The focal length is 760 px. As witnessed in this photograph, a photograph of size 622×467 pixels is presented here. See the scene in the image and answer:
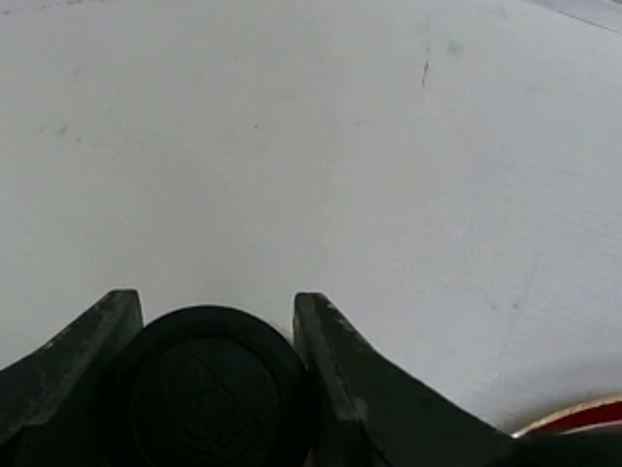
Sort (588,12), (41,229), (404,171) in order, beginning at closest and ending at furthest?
(41,229) → (404,171) → (588,12)

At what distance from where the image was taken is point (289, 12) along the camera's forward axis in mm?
425

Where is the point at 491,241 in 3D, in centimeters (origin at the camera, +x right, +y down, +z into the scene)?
(9.0, 0.4, 39.1)

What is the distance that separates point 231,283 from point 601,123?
8.49 inches

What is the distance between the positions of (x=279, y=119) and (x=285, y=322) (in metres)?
0.110

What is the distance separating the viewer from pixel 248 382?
109 millimetres

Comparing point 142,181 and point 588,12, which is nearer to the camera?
point 142,181

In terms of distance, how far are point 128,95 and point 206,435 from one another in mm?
323

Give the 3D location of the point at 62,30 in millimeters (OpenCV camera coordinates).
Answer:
(-139, -114, 412)

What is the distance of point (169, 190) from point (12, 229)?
8.3cm

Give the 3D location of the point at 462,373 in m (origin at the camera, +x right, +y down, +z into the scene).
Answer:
(0.071, 0.066, 0.368)

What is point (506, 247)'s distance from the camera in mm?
390

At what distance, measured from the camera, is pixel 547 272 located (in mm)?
387

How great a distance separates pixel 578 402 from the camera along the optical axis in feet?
1.207

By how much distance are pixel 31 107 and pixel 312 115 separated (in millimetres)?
152

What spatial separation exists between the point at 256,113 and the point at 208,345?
0.305m

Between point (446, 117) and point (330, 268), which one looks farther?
point (446, 117)

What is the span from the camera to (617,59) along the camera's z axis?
1.411 ft

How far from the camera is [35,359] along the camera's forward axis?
102 mm

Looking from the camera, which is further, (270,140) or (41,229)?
(270,140)

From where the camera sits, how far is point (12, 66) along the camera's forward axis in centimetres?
40.2

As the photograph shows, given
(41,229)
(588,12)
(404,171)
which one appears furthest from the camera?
(588,12)

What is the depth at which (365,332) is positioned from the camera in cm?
37.0
